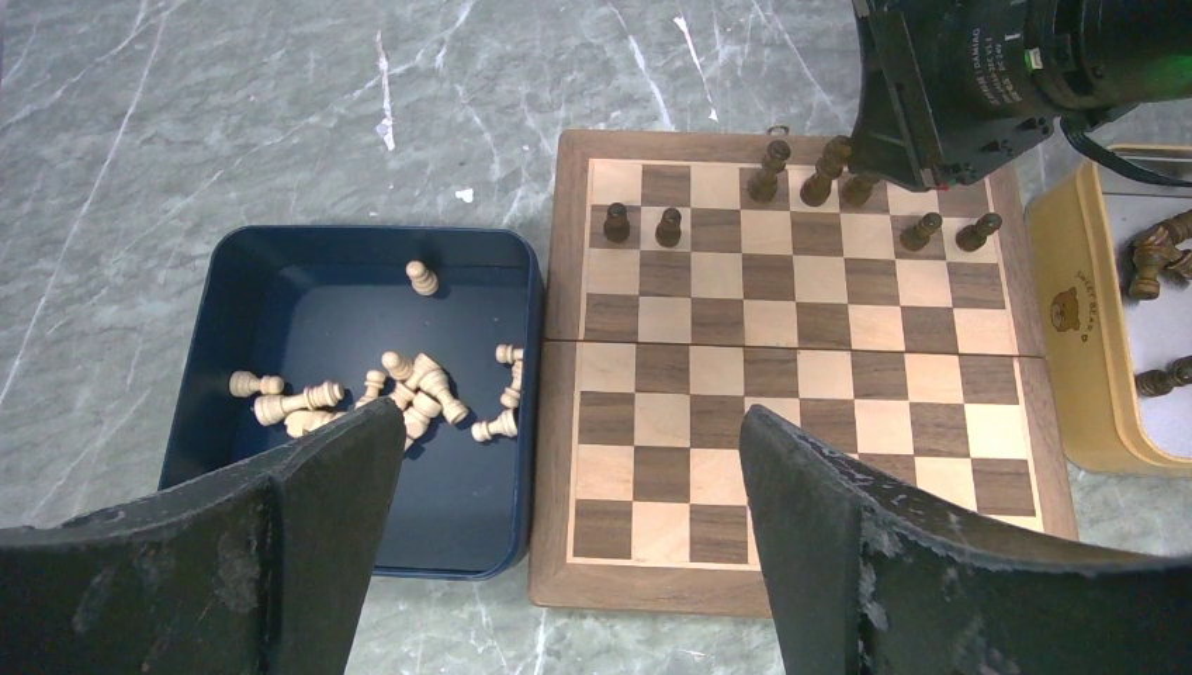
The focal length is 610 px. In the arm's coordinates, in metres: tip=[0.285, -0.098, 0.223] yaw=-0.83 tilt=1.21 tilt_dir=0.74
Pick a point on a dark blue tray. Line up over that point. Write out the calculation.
Dark blue tray: pixel (312, 303)
Where the gripper would land: (587, 485)
Gap right in the image ≈ -0.179 m
Gap up in the image ≈ 0.114 m
Image right, in the arm's axes = (cos(yaw), sin(yaw)) = (cos(-0.83), sin(-0.83)) = (0.675, -0.738)
Image up, in the arm's axes = (-sin(yaw), cos(yaw)) = (0.738, 0.675)
Move = gap right * image right + gap up * image up = -0.179 * (0.675, -0.738) + 0.114 * (0.738, 0.675) = (-0.037, 0.209) m
Goal = tip + move = (0.285, -0.098) + (-0.037, 0.209) = (0.248, 0.111) m
Distance to move = sqrt((-0.037)^2 + 0.209^2) = 0.212 m
Lined up already (within 0.02 m)? 0.212 >= 0.02, so no
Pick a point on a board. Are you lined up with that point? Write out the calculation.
Board: pixel (838, 329)
Where the gripper would land: (587, 485)
Gap right in the image ≈ 0.145 m
Gap up in the image ≈ 0.089 m
Image right, in the arm's axes = (cos(yaw), sin(yaw)) = (cos(-0.83), sin(-0.83)) = (0.675, -0.738)
Image up, in the arm's axes = (-sin(yaw), cos(yaw)) = (0.738, 0.675)
Move = gap right * image right + gap up * image up = 0.145 * (0.675, -0.738) + 0.089 * (0.738, 0.675) = (0.164, -0.047) m
Goal = tip + move = (0.285, -0.098) + (0.164, -0.047) = (0.449, -0.145) m
Distance to move = sqrt(0.164^2 + (-0.047)^2) = 0.171 m
Lined up (within 0.02 m)? 0.171 >= 0.02, so no
